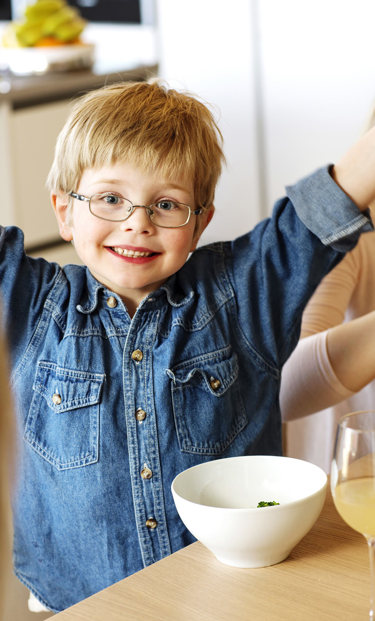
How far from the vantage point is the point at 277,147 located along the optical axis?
3228mm

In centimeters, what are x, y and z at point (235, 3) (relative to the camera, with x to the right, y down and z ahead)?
(19, -121, 316)

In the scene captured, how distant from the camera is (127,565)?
1.02m

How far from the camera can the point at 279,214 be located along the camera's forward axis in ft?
3.55

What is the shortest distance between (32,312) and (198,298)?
22cm

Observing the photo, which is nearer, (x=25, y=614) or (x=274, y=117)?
(x=25, y=614)

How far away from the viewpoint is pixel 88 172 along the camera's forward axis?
1044 mm

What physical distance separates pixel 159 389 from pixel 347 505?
395mm

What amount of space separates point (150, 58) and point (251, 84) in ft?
2.08

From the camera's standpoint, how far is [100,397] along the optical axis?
1012 mm

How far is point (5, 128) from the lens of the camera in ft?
9.48

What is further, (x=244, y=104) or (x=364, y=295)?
(x=244, y=104)

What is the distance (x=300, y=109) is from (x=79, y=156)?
7.25ft

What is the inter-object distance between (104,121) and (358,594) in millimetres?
648

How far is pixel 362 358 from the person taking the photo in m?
1.18

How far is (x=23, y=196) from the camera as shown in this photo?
9.96 ft

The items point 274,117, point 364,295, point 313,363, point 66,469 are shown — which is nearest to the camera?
point 66,469

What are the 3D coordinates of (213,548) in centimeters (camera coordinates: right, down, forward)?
(3, 23, 78)

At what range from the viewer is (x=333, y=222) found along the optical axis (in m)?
1.03

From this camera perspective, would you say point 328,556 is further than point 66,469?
No

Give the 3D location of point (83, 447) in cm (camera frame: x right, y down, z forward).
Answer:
(-13, 17, 100)

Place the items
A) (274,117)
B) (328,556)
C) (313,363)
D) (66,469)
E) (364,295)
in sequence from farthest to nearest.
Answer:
(274,117)
(364,295)
(313,363)
(66,469)
(328,556)

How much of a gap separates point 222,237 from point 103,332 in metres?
2.36
